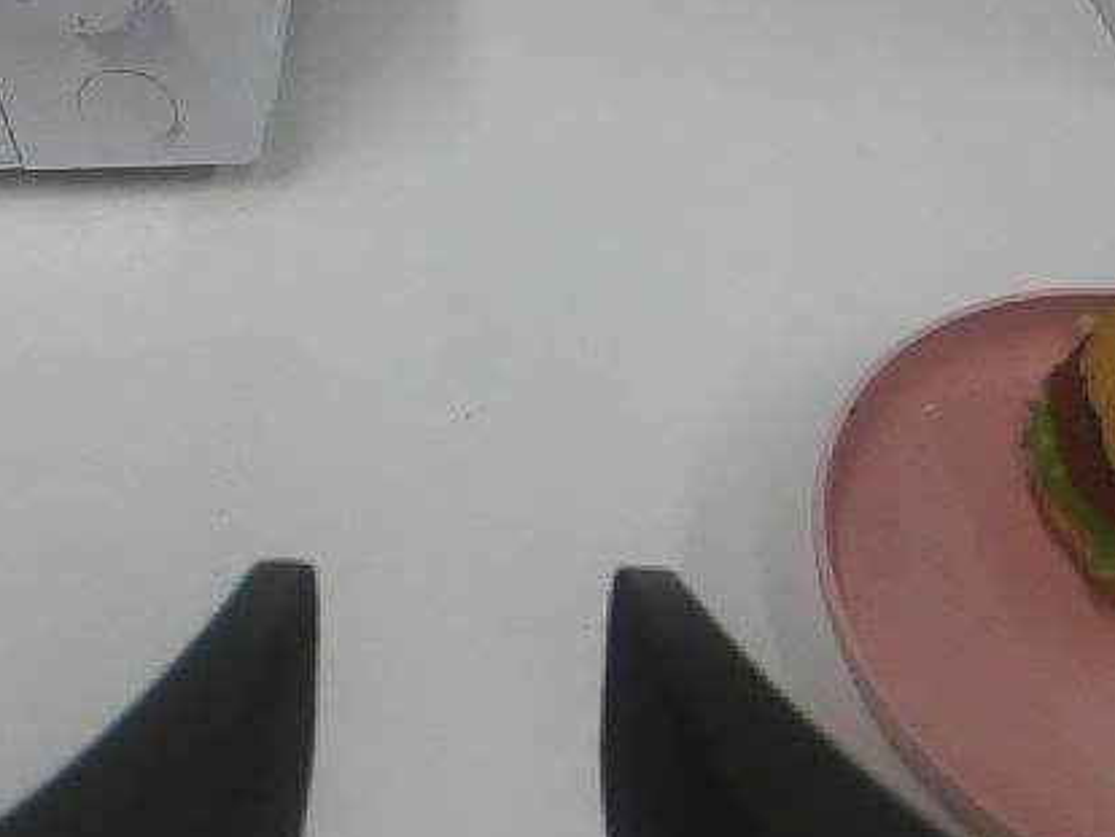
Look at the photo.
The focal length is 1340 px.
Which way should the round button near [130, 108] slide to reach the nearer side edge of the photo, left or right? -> left
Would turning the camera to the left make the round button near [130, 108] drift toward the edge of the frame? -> no
